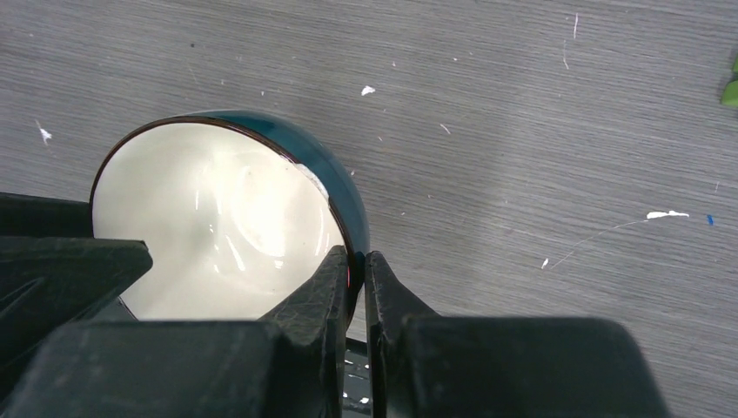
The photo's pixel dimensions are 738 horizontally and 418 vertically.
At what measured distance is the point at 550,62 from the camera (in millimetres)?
267

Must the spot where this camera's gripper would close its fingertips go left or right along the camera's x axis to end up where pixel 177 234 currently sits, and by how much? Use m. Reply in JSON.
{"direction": "left", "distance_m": 0.081}

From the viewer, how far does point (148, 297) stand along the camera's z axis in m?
0.17

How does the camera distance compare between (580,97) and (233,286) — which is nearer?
(233,286)

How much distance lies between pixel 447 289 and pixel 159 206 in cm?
20.7

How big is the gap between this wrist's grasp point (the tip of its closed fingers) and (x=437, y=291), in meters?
0.16

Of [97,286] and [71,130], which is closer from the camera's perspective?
[97,286]

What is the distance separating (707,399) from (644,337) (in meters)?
0.06

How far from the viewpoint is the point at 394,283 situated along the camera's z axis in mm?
106

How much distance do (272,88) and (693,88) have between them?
30.0 cm

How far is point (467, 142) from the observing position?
0.911 ft

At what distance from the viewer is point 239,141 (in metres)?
0.16

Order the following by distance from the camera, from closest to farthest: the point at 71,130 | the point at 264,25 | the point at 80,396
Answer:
the point at 80,396
the point at 264,25
the point at 71,130

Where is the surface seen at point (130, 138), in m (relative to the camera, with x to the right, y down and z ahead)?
(-0.081, -0.026, 0.130)

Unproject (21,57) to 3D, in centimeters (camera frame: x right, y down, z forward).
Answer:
(-29.1, -13.3, 31.6)

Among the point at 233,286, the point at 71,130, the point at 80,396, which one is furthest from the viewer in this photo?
the point at 71,130

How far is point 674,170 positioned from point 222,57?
345mm

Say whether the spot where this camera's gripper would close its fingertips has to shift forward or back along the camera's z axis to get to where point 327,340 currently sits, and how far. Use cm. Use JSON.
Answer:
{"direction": "back", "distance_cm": 7.2}

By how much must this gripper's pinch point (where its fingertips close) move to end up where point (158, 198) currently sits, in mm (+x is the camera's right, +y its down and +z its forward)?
(-84, -24, 9)

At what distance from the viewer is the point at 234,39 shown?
0.29 metres

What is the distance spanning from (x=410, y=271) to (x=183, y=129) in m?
0.20

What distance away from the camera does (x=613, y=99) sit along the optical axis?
0.26 meters

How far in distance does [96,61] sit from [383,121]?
245mm

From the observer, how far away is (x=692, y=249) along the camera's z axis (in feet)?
0.87

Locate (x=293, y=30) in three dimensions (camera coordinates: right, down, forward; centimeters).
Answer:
(-5.4, -14.0, 28.7)

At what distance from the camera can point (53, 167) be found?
321mm
